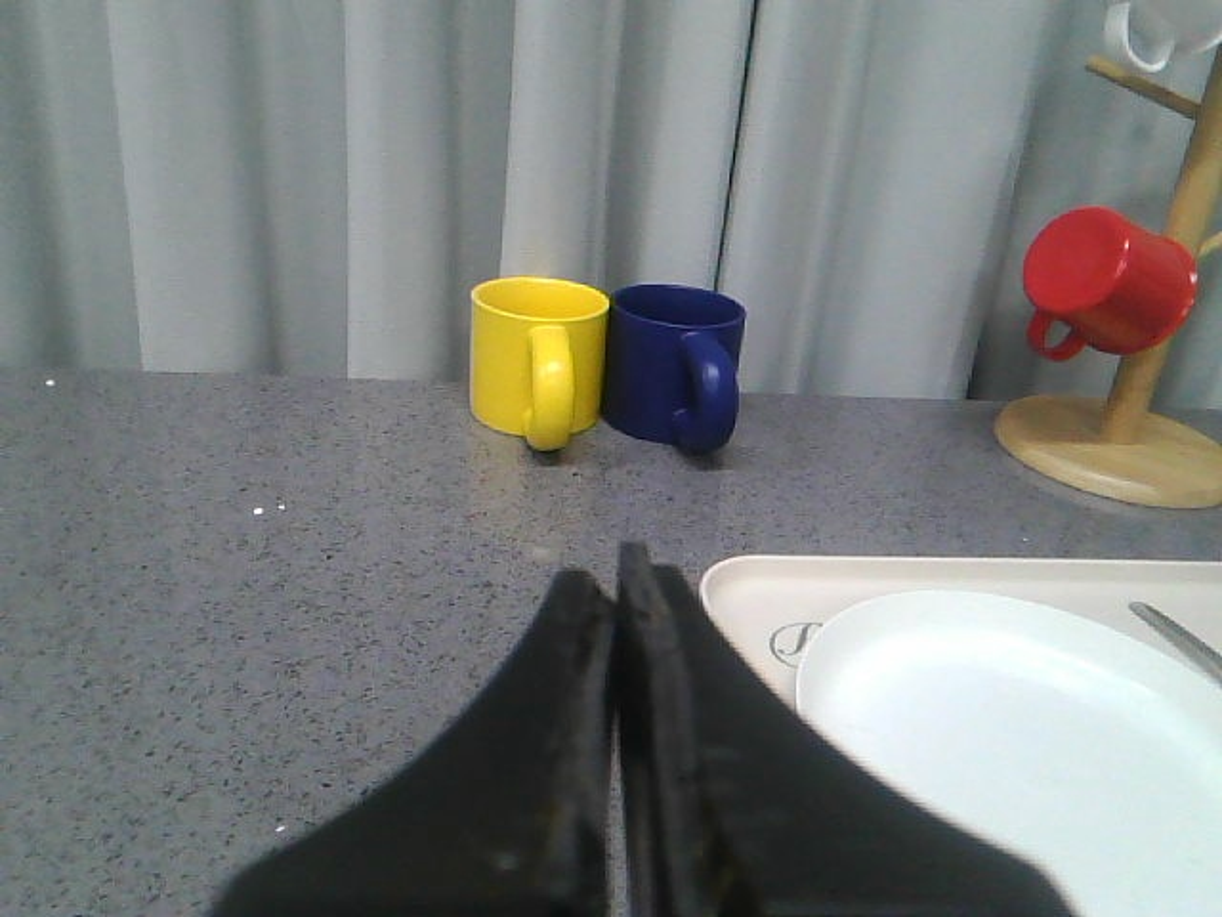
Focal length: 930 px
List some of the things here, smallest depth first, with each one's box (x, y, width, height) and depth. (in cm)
white plate: [796, 590, 426, 327], 37.9 cm
white tray: [701, 556, 521, 151], 44.6 cm
red mug: [1023, 206, 174, 155], 53.1 cm
yellow mug: [470, 277, 139, 174], 55.5 cm
dark blue mug: [601, 285, 144, 168], 57.8 cm
wooden mug rack: [995, 50, 227, 458], 63.1 cm

